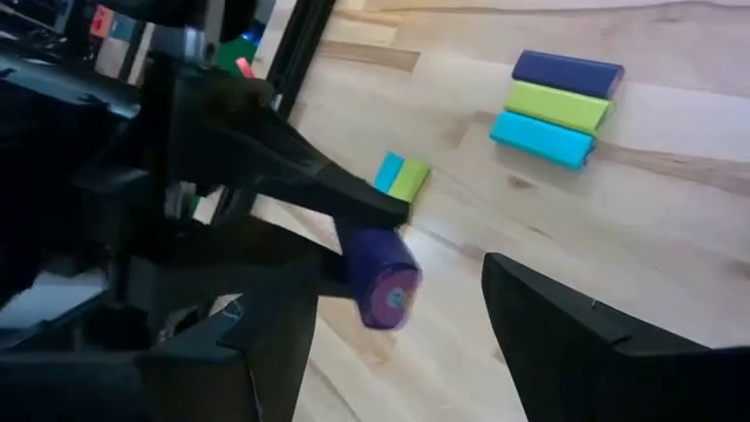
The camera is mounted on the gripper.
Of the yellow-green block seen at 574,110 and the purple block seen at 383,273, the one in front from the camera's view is the purple block.
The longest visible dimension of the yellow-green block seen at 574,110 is 7 centimeters.
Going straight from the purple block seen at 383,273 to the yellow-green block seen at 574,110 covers 23 centimeters.
